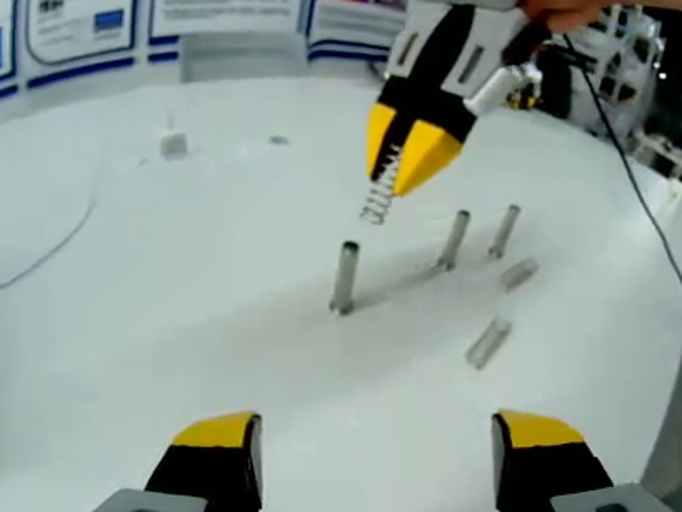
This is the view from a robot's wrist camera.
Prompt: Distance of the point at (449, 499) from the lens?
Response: Roughly 15.1 centimeters.

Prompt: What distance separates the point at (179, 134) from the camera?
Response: Maybe 41.0 centimeters.

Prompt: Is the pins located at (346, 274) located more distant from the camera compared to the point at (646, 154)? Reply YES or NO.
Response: NO

